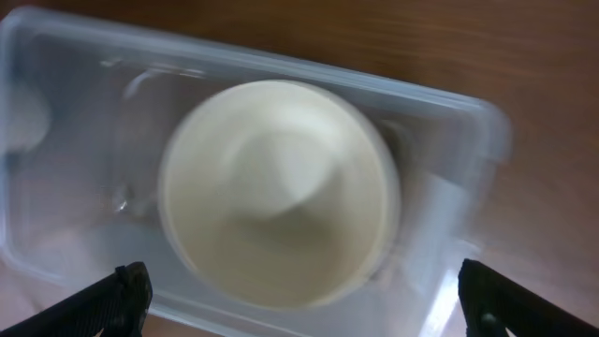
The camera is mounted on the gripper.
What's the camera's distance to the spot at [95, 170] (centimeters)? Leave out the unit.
31.8
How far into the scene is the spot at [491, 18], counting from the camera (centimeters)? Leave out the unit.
23.9
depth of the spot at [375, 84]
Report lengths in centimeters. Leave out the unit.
26.0
